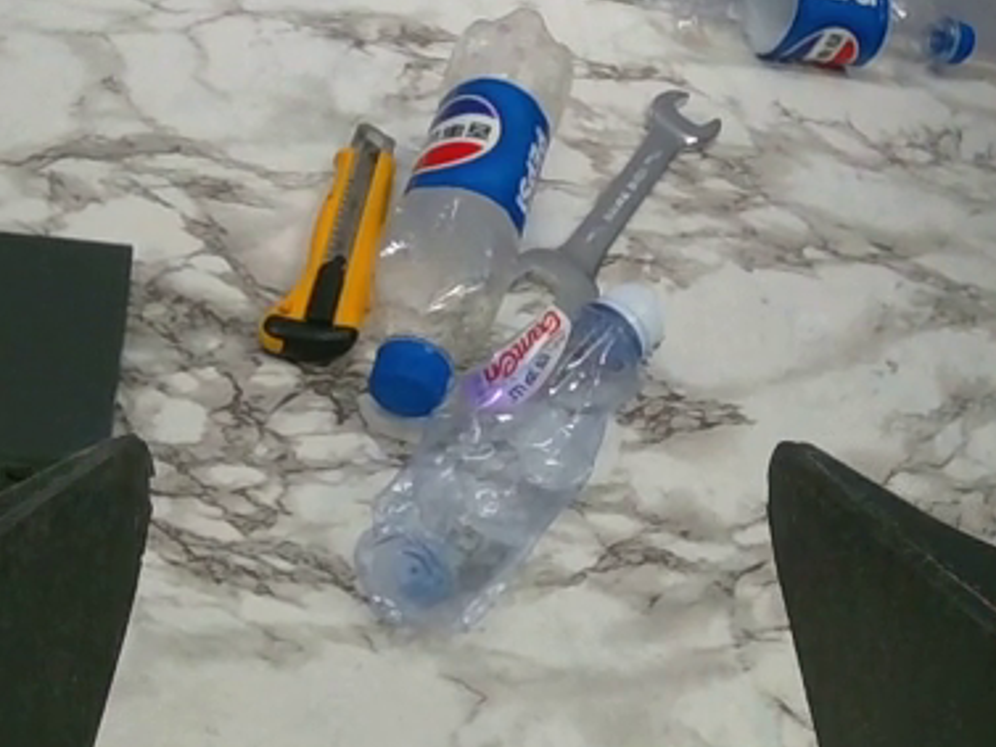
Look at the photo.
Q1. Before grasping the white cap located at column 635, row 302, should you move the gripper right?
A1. Yes.

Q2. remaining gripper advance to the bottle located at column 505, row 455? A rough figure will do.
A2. 15cm.

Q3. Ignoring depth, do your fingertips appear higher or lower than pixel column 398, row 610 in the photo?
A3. Higher.

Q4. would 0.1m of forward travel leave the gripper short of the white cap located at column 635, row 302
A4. Yes.

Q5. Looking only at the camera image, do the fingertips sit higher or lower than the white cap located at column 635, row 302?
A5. Lower.

